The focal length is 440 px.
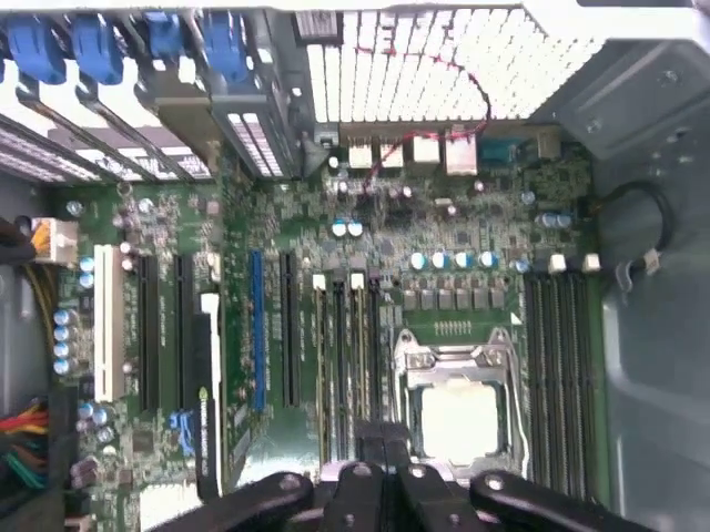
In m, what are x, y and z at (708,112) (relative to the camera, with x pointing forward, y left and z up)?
(0.161, -0.131, 0.059)

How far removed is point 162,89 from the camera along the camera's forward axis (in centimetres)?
15.3

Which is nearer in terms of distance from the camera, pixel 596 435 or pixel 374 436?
pixel 374 436

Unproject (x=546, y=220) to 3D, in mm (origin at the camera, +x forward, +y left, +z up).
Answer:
(258, -113, 30)

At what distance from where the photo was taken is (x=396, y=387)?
25.5 cm

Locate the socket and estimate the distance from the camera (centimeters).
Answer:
(460, 416), 25.0 centimeters

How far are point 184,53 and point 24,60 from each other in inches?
1.91

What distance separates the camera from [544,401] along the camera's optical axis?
25.8 centimetres

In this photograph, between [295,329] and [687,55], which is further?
[295,329]

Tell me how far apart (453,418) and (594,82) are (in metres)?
0.183

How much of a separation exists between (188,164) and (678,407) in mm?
274

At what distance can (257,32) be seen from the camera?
14.4 centimetres

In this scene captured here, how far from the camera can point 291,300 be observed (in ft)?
0.843

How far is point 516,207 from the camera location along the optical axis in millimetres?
266

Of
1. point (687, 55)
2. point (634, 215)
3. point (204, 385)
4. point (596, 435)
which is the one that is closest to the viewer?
point (687, 55)

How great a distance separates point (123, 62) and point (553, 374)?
0.852ft

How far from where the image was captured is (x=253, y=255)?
0.827 ft

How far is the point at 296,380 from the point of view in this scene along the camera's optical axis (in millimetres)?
255
